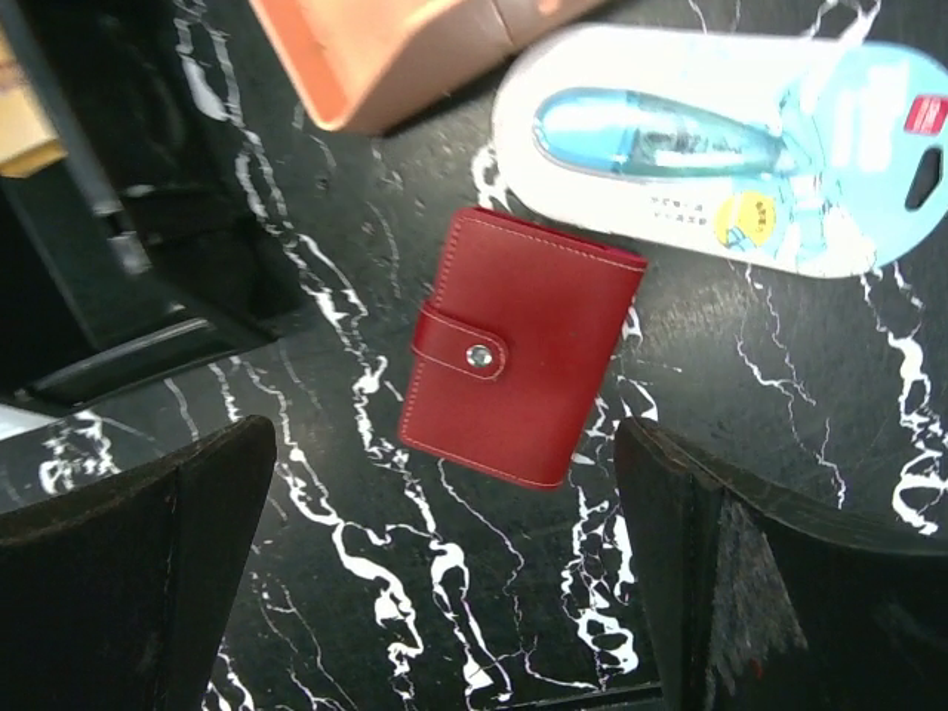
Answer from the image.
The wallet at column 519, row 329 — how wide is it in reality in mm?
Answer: Approximately 77mm.
